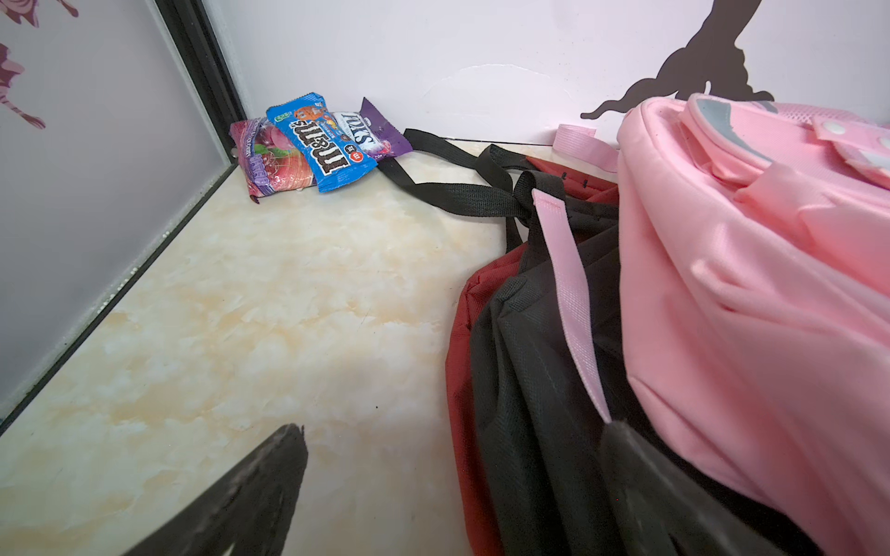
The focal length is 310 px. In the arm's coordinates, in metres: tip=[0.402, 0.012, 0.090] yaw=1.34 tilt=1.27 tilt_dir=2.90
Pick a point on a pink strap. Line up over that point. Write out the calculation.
Pink strap: pixel (573, 296)
Going straight down, the gripper lands at: (440, 504)
Gap right in the image ≈ 0.062 m
Gap up in the image ≈ 0.067 m
Image right, in the arm's axes = (cos(yaw), sin(yaw)) = (cos(1.34), sin(1.34)) = (0.229, 0.973)
Image up, in the arm's axes = (-sin(yaw), cos(yaw)) = (-0.973, 0.229)
Move = gap right * image right + gap up * image up = 0.062 * (0.229, 0.973) + 0.067 * (-0.973, 0.229) = (-0.051, 0.076) m
Target = tip + move = (0.402, 0.012) + (-0.051, 0.076) = (0.351, 0.088) m
Distance to move = sqrt((-0.051)^2 + 0.076^2) = 0.092 m
Already lined up (within 0.02 m)? 0.092 >= 0.02, so no
